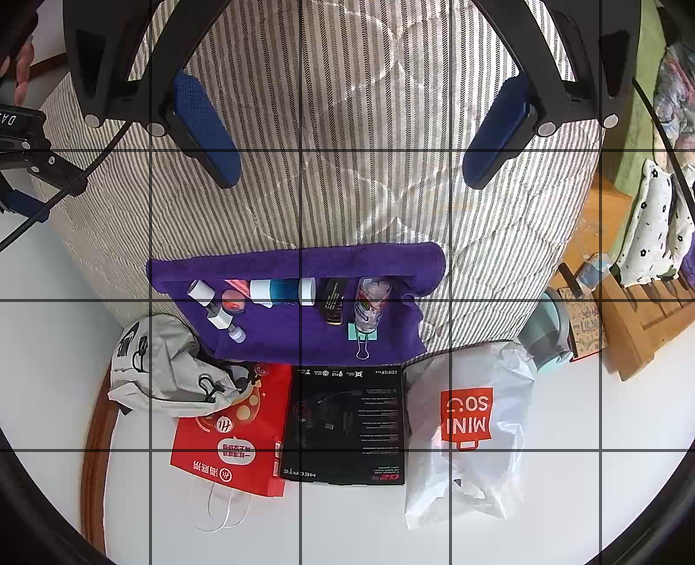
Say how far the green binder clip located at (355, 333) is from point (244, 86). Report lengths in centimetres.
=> 33.5 centimetres
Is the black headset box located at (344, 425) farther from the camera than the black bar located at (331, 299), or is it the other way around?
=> the black headset box
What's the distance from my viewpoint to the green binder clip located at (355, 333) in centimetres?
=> 37.6 centimetres
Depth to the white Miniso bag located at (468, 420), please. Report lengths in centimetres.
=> 32.2 centimetres
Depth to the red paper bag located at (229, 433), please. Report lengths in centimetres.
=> 36.8 centimetres
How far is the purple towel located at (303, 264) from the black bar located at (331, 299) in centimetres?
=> 6.1 centimetres
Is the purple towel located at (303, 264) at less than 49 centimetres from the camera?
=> yes
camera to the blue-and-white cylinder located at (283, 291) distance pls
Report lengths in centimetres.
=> 29.8 centimetres
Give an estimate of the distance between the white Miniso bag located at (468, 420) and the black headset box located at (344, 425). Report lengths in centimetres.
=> 20.8 centimetres
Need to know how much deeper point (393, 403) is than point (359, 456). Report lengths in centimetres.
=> 6.9 centimetres
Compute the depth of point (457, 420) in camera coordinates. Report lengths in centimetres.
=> 32.6 centimetres
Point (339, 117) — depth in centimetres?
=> 20.0 centimetres
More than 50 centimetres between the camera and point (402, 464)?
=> no
